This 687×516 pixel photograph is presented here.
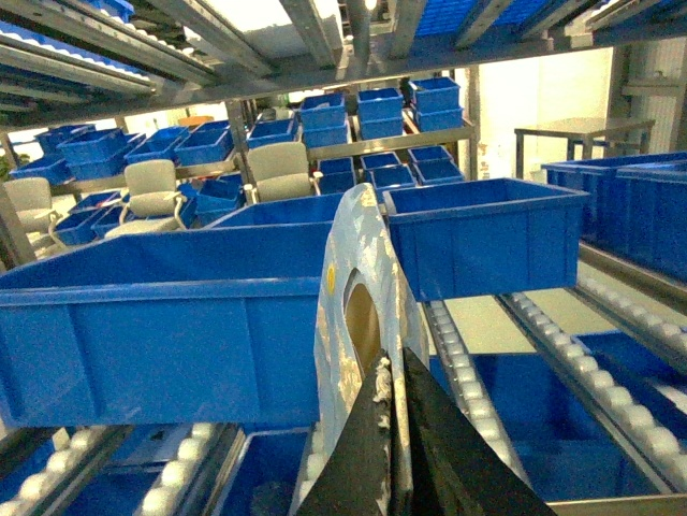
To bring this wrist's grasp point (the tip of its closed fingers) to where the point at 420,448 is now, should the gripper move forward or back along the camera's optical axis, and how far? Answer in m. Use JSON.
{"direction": "back", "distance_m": 0.022}

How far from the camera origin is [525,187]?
923 mm

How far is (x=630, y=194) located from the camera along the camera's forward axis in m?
0.813

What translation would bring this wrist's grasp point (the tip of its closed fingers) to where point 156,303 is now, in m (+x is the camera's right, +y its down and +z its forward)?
(-0.214, 0.017, 0.343)

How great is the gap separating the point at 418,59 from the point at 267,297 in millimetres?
818

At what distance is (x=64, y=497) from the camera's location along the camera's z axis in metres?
0.467

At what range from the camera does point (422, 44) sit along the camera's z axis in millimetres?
994

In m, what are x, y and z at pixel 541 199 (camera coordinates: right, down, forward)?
(0.320, -0.114, 0.739)

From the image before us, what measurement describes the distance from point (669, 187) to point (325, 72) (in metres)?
0.746

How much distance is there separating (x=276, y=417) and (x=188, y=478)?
0.105 metres

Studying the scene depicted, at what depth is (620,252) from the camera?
873 mm

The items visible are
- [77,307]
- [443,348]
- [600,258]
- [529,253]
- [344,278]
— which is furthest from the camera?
[600,258]

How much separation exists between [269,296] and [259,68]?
0.710m

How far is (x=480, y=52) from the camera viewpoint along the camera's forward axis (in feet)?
3.302

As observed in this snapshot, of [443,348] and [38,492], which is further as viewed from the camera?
[443,348]

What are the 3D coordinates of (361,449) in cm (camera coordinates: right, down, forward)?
(0.1, 2.9, 6.8)

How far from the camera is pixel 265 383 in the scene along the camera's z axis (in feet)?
1.475

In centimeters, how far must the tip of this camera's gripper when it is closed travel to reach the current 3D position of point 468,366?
51.5

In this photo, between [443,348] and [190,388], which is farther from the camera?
[443,348]

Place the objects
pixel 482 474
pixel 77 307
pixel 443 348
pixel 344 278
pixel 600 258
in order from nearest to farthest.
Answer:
1. pixel 482 474
2. pixel 344 278
3. pixel 77 307
4. pixel 443 348
5. pixel 600 258

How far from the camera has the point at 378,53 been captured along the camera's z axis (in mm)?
1009

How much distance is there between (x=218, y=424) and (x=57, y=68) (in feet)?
2.265

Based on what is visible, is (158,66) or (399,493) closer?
(399,493)

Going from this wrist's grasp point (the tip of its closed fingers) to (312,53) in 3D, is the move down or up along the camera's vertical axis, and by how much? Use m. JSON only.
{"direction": "up", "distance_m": 0.455}

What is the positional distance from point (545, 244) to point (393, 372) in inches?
29.98

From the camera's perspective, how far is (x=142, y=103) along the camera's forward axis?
1088mm

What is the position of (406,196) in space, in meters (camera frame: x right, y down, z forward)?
(0.132, -0.181, 1.121)
